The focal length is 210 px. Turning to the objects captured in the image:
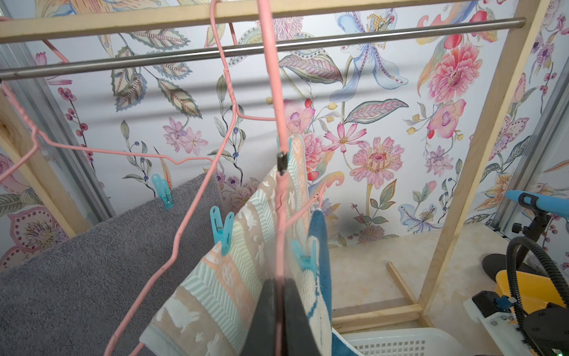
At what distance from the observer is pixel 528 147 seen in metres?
0.640

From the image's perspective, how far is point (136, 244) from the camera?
0.328 m

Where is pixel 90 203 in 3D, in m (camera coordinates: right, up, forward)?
(-0.453, -0.056, 0.482)

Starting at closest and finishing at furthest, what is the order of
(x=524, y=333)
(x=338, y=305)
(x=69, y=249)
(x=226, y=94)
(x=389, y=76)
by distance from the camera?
(x=69, y=249) → (x=524, y=333) → (x=226, y=94) → (x=389, y=76) → (x=338, y=305)

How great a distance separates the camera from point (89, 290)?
295 mm

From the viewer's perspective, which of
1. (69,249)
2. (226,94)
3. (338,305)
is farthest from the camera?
(338,305)

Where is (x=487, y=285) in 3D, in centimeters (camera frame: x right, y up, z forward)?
(54.1, -26.7, 57.0)

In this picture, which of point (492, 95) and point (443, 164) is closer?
point (492, 95)

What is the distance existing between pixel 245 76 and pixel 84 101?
13.04 inches

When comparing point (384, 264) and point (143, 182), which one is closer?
point (143, 182)

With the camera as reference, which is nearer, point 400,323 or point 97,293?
point 97,293

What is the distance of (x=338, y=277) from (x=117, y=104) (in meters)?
0.678

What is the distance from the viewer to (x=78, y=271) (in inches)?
10.93

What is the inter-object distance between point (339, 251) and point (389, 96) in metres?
0.455

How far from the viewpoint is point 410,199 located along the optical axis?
26.08 inches

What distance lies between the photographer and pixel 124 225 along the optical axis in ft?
1.009

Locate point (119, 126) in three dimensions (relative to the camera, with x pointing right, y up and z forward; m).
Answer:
(-0.360, 0.104, 0.448)

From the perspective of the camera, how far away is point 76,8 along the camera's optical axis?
14.02 inches

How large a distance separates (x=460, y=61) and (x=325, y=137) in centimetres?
35.5

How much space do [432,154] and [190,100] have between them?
0.648 metres

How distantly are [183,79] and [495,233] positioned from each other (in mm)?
1021

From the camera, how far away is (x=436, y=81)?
51.0 centimetres

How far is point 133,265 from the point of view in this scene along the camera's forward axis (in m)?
0.333
